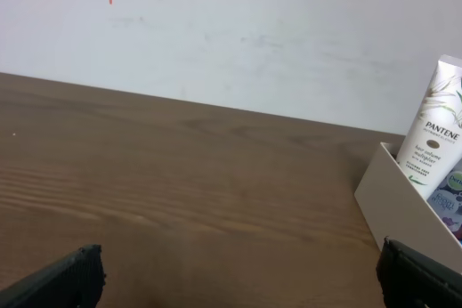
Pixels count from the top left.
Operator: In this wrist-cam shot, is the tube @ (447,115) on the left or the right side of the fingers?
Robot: Right
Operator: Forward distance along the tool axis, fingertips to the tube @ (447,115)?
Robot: 22 cm
